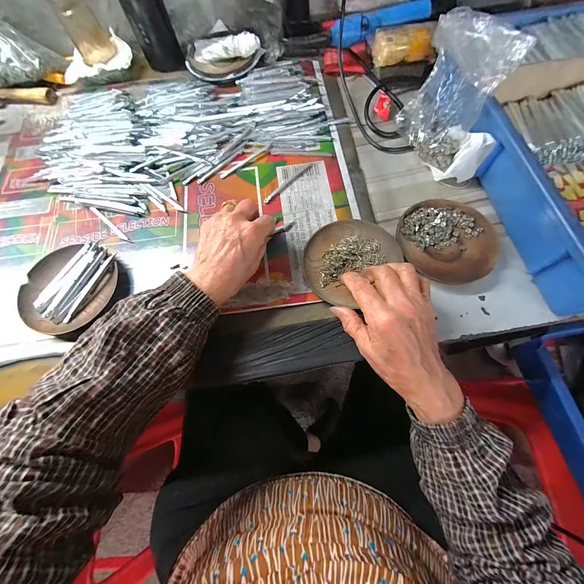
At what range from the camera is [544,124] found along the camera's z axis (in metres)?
0.344

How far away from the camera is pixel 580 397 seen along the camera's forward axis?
39.7 centimetres

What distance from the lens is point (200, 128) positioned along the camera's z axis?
15.19 inches

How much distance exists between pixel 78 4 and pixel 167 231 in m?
0.403

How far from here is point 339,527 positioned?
0.261m

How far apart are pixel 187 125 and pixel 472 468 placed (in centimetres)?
53.0

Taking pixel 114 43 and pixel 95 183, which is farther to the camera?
pixel 114 43

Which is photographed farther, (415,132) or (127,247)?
(415,132)

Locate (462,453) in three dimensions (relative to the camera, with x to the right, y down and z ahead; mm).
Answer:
(146, 139, 220)

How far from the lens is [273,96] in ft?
1.292

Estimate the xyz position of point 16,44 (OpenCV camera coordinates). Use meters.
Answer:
(-0.445, -0.399, 0.415)

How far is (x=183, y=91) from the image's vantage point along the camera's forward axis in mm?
419

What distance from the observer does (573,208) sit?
1.103ft

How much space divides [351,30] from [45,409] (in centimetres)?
61.0

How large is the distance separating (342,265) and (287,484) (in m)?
0.288

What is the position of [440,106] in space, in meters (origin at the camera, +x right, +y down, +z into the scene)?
(0.195, -0.243, 0.337)

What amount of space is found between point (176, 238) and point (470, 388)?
0.814 meters

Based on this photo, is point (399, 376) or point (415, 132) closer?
point (399, 376)

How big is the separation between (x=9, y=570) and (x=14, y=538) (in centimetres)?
1.5

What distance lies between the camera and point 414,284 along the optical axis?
241 mm

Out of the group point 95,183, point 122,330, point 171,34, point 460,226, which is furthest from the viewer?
point 171,34

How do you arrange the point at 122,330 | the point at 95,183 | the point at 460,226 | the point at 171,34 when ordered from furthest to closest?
the point at 171,34 → the point at 95,183 → the point at 460,226 → the point at 122,330

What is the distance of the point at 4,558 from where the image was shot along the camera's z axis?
0.145 meters
